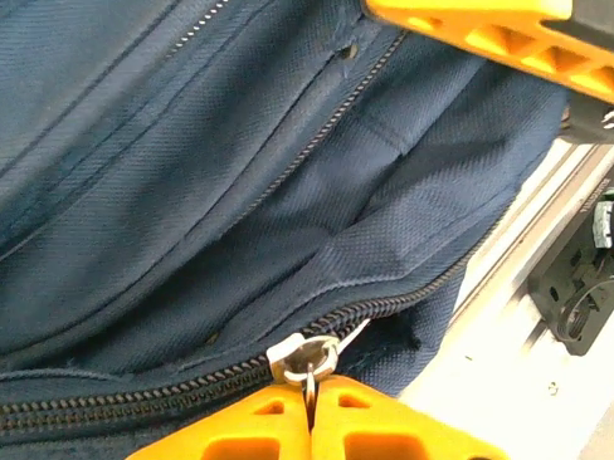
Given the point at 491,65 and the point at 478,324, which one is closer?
the point at 491,65

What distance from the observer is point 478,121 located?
0.409ft

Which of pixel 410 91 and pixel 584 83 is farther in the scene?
pixel 410 91

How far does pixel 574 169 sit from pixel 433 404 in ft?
0.690

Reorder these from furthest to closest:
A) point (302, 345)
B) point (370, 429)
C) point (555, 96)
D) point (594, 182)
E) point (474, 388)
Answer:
point (594, 182)
point (474, 388)
point (555, 96)
point (302, 345)
point (370, 429)

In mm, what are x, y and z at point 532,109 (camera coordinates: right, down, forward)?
(56, -30, 122)

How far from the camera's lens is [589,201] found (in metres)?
0.364

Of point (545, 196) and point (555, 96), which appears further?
point (545, 196)

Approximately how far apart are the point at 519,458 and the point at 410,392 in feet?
0.322

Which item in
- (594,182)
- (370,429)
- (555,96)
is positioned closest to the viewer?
(370,429)

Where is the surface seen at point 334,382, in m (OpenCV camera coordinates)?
(0.005, 0.027, 0.088)

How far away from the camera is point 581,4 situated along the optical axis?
0.258 ft

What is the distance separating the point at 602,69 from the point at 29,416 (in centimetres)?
13.0

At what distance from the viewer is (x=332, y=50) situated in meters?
0.115

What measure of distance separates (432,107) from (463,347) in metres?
0.208

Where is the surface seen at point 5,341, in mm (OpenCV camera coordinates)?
(-73, 27, 118)

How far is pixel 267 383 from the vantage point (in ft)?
0.328

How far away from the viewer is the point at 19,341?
118 millimetres

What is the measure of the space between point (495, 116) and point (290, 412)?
89 millimetres

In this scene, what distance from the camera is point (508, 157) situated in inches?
4.73

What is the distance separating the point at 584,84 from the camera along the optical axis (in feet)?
0.319

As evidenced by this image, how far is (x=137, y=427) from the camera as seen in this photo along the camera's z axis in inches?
3.97

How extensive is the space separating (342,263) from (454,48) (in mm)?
62
